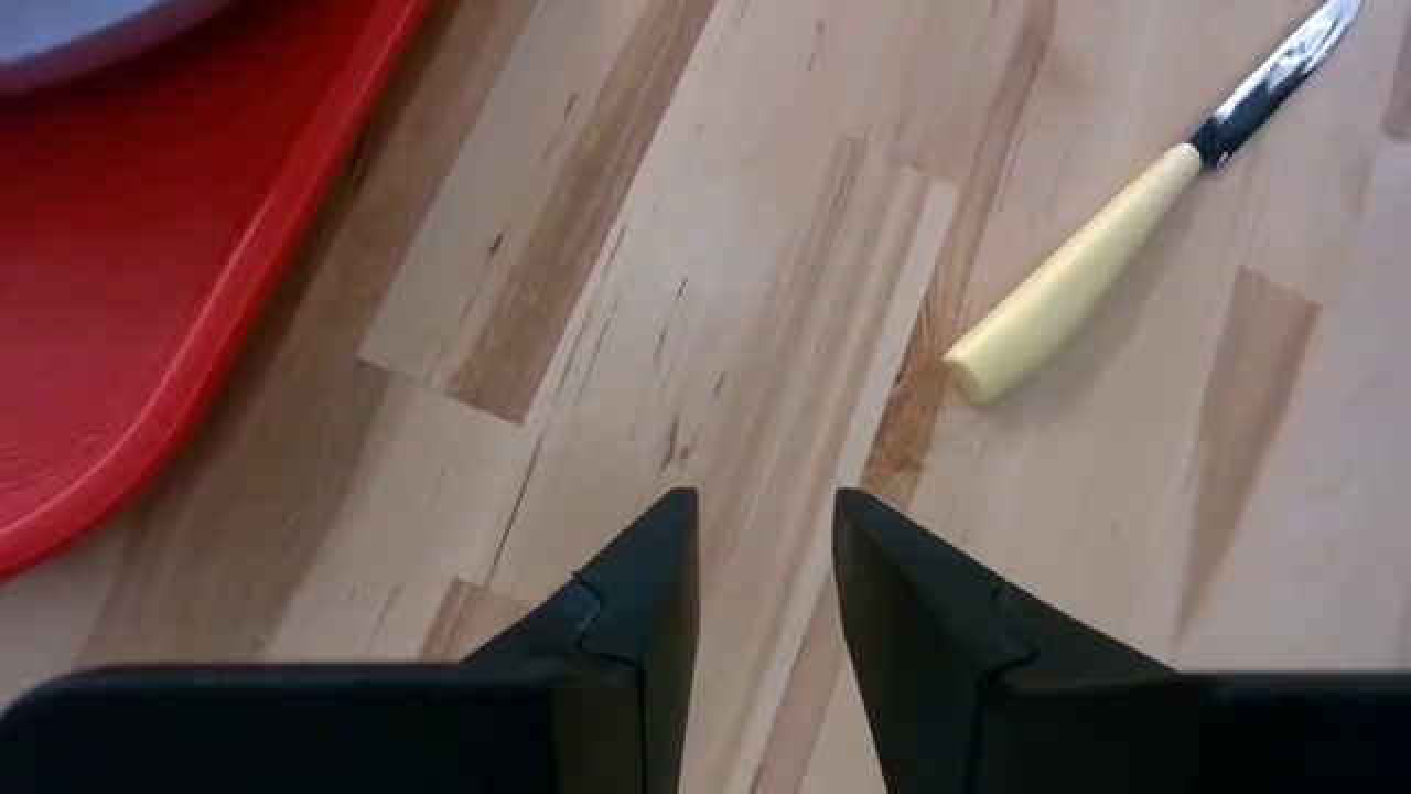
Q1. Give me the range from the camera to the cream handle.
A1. 7.6 inches

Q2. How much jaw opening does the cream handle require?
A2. 0.7 inches

